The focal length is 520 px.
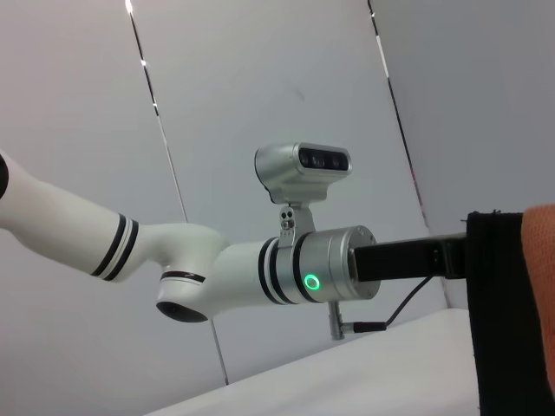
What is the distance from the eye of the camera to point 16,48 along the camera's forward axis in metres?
0.774

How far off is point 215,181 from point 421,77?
359 millimetres

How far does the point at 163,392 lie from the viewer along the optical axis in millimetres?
796

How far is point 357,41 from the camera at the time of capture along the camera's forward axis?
2.920 feet

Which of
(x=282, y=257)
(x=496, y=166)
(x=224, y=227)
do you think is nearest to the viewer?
(x=282, y=257)

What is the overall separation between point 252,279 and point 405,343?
0.394 meters

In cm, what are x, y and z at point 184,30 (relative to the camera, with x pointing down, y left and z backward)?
(-27.8, 15.4, -82.3)

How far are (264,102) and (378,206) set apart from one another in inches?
10.26

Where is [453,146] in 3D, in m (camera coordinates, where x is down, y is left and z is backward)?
(-0.093, -0.254, -0.787)

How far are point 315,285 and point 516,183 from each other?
37.9cm

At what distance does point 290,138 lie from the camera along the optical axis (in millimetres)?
860

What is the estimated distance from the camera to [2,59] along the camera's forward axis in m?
0.768

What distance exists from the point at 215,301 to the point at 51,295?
0.358 m

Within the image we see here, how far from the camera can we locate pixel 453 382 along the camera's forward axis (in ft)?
2.006

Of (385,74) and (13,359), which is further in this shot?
(385,74)

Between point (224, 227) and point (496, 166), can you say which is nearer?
point (496, 166)

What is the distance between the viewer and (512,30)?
2.067ft

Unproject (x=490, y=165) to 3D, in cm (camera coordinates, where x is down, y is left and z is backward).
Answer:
(-5.9, -28.4, -72.7)

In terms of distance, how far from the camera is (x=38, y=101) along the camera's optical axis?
777mm

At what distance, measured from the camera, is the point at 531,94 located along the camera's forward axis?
630 millimetres

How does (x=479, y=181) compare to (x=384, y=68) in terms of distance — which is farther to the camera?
(x=384, y=68)

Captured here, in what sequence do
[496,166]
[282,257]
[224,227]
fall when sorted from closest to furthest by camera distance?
[282,257] → [496,166] → [224,227]

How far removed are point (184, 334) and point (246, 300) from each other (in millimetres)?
339
